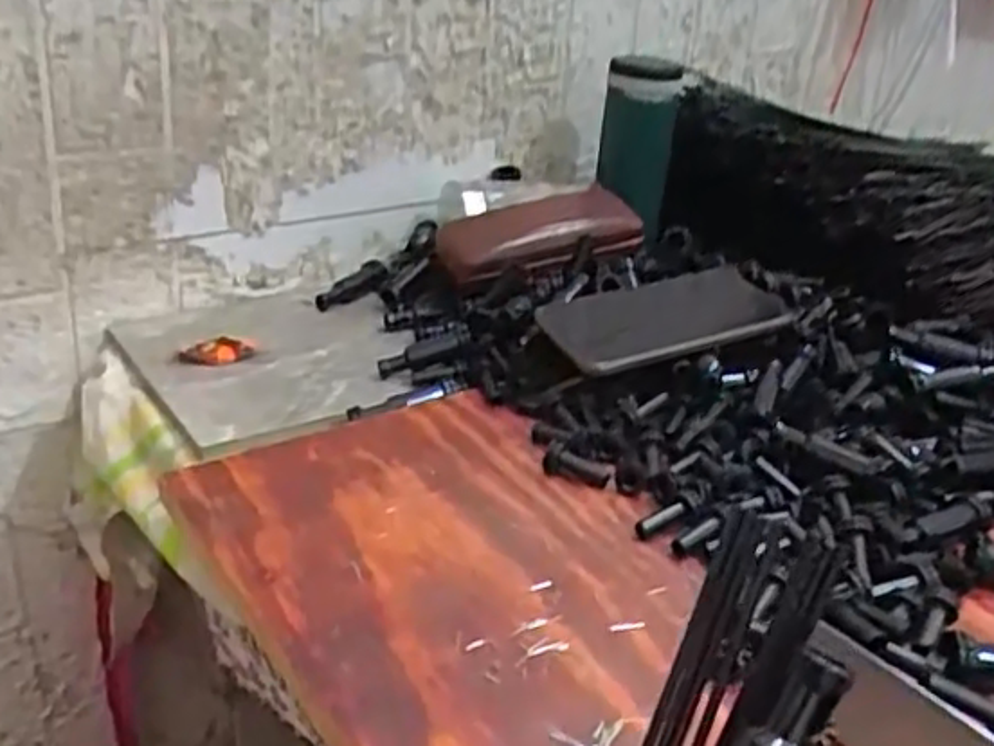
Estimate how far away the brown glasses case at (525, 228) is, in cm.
76.2
